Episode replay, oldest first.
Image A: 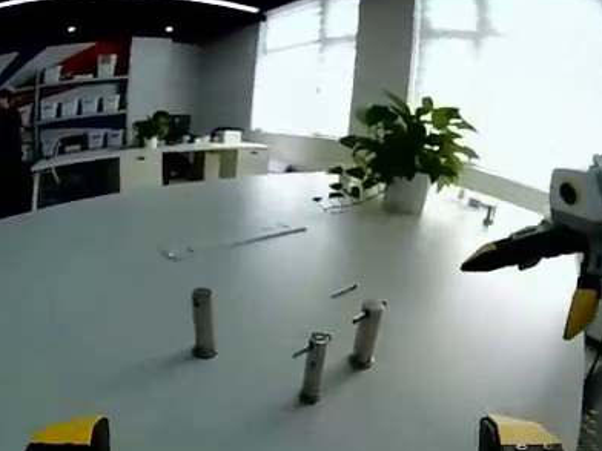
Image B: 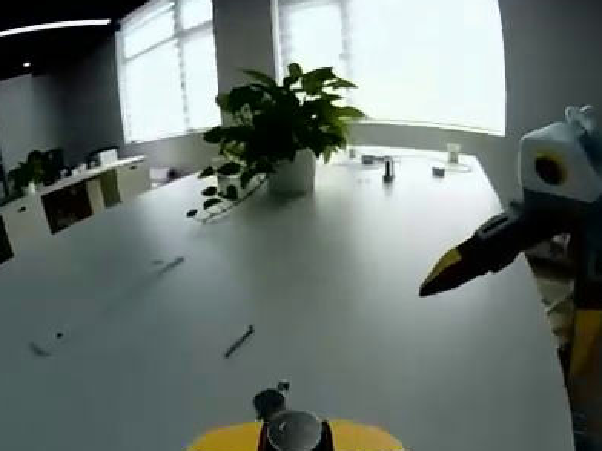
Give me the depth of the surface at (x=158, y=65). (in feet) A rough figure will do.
10 feet

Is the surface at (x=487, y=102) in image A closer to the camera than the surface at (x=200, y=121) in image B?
yep

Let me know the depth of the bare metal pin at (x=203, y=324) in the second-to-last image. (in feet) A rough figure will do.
1 foot

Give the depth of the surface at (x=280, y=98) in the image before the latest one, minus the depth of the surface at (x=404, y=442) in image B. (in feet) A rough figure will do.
12 feet

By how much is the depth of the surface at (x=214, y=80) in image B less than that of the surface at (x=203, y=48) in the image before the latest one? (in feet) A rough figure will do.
7 feet

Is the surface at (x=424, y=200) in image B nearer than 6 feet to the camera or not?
yep

